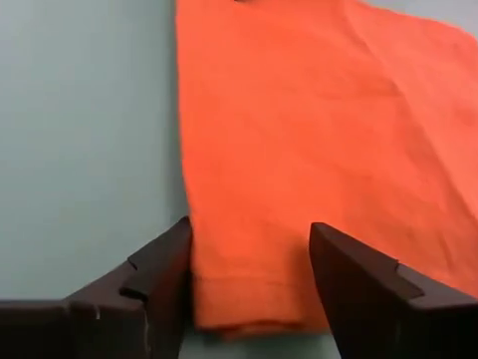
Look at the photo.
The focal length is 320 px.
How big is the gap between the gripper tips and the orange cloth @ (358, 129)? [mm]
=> 80 mm in a straight line.
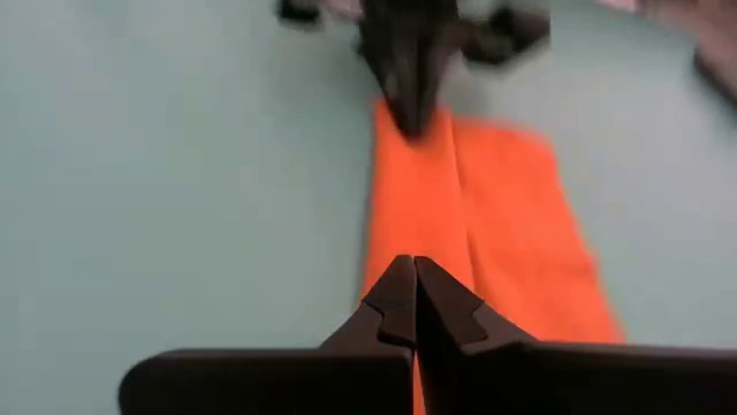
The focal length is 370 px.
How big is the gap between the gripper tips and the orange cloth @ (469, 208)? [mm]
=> 149 mm in a straight line.
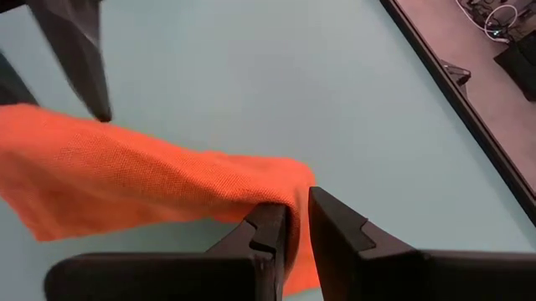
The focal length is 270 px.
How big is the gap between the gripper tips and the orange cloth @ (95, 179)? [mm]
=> 73 mm in a straight line.
